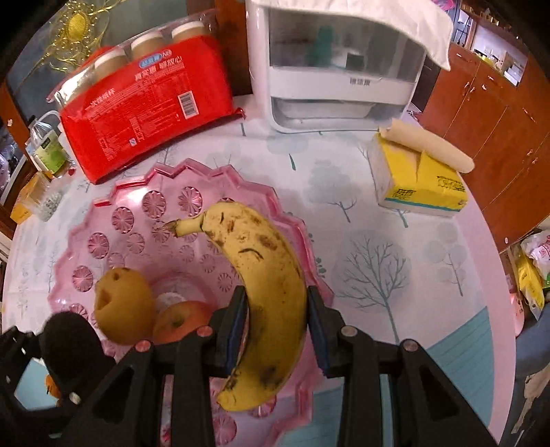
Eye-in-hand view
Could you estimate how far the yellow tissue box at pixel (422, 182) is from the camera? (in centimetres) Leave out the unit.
19.3
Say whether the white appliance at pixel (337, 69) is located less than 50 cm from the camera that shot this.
Yep.
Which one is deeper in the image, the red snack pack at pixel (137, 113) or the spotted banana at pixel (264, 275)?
red snack pack
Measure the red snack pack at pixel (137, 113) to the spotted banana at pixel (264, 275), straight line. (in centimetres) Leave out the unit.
30.3
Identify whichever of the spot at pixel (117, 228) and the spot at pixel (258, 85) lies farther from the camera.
spot at pixel (258, 85)
